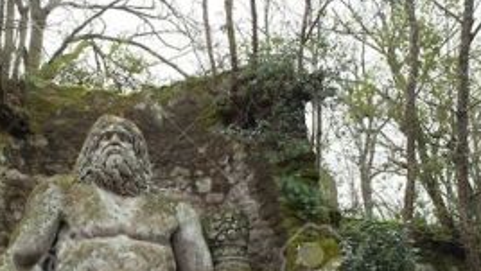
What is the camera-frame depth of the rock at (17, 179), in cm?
864.8
